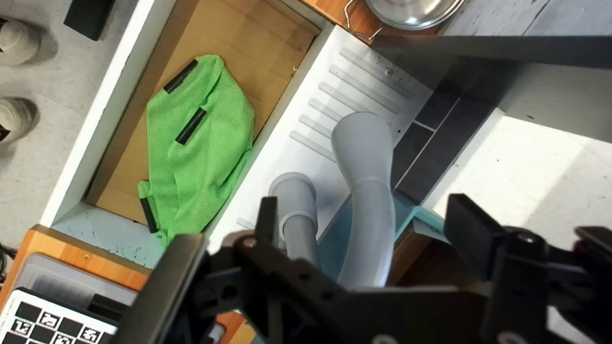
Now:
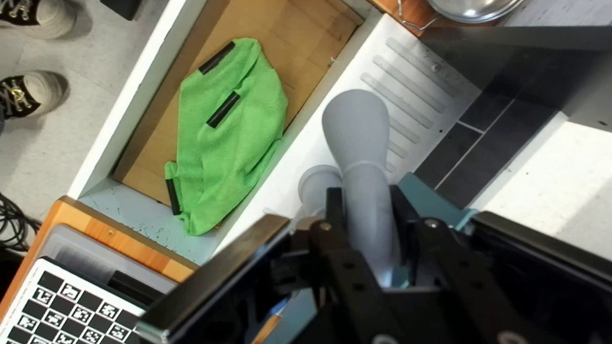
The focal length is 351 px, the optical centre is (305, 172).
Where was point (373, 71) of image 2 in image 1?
[330, 80]
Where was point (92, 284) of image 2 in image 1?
[71, 310]
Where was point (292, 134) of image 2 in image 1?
[260, 144]
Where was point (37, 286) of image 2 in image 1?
[15, 318]
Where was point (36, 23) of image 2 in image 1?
[1, 50]
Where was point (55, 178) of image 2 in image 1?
[31, 205]
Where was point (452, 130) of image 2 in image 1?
[408, 130]
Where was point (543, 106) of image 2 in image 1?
[483, 104]
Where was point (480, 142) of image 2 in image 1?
[433, 139]
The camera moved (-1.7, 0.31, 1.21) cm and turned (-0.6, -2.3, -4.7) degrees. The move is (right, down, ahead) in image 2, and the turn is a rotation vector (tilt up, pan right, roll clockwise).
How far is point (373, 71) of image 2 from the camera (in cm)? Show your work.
Match in image 1: (330, 80)
Lens distortion: small
With the camera's turn undone = (330, 80) rotated by (0.6, 2.3, 4.7) degrees = (352, 79)
Disparity in x = 352 - 373 = -21 px
Pixels from centre = 352 - 305 = 47 px
Depth = (focal length × move right - pixels from centre × move ahead) / disparity = (351 × (-1.7) - 47 × 1.21) / (-21) = (-596.7 - 56.87) / (-21) = -653.57 / (-21) = 31.1 cm
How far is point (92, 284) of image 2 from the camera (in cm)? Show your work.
Match in image 1: (71, 310)
Lens distortion: small
With the camera's turn undone = (71, 310) rotated by (0.6, 2.3, 4.7) degrees = (82, 284)
Disparity in x = 82 - 92 = -10 px
Pixels from centre = 82 - 305 = -223 px
Depth = (focal length × move right - pixels from centre × move ahead) / disparity = (351 × (-1.7) - (-223) × 1.21) / (-10) = (-596.7 - (-269.83)) / (-10) = -326.87 / (-10) = 32.7 cm
